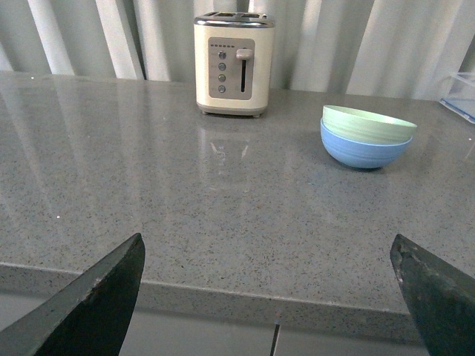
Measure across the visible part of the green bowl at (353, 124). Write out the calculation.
Physical size ≈ 11.9 cm
Opposite edges: (322, 118), (410, 136)
Size in pixels = √((410 − 322)² + (136 − 118)²) = 90 px
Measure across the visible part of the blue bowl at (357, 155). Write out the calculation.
Physical size ≈ 10.7 cm
Opposite edges: (322, 140), (399, 155)
Size in pixels = √((399 − 322)² + (155 − 140)²) = 78 px
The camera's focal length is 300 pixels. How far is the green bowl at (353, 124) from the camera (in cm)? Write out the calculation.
Depth = focal length × physical size ÷ size in pixels = 300 × 11.9 ÷ 90 = 39.7 cm
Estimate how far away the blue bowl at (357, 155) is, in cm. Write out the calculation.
Depth = focal length × physical size ÷ size in pixels = 300 × 10.7 ÷ 78 = 41.2 cm
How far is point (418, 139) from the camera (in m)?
0.563
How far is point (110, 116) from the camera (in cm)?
61.9
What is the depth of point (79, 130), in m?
0.548
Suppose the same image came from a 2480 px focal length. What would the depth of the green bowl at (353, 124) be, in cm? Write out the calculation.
Depth = focal length × physical size ÷ size in pixels = 2480 × 11.9 ÷ 90 = 327.9 cm
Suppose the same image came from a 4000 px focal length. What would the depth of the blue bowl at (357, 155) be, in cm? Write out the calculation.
Depth = focal length × physical size ÷ size in pixels = 4000 × 10.7 ÷ 78 = 548.7 cm
